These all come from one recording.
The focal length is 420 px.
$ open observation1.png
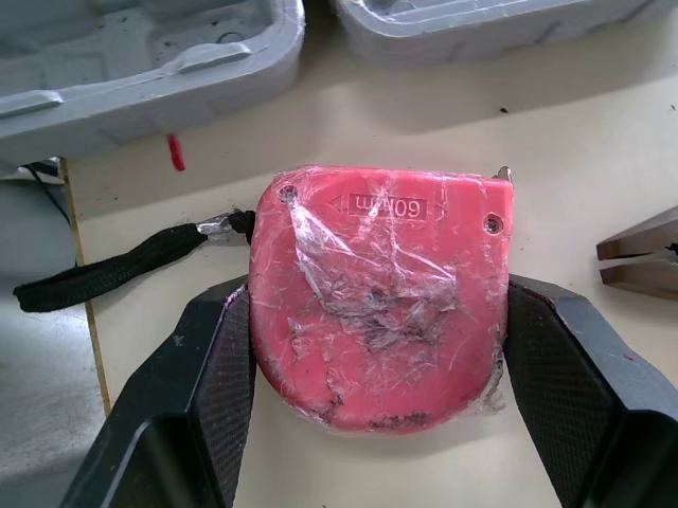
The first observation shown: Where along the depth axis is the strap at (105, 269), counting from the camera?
102 millimetres
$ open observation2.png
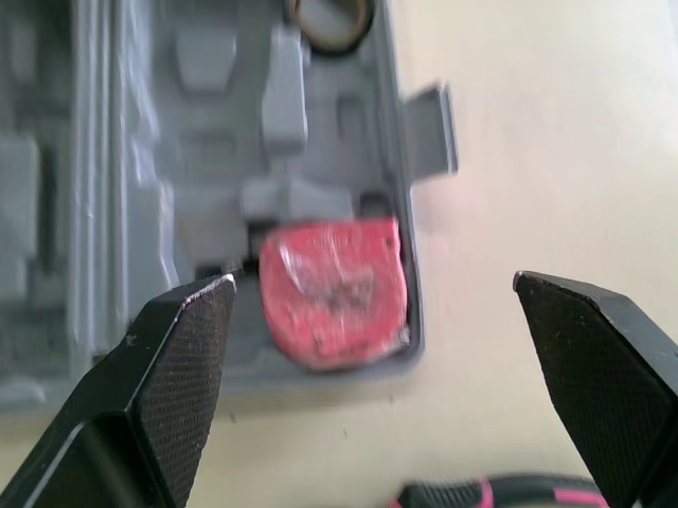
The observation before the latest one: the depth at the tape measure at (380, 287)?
88 millimetres
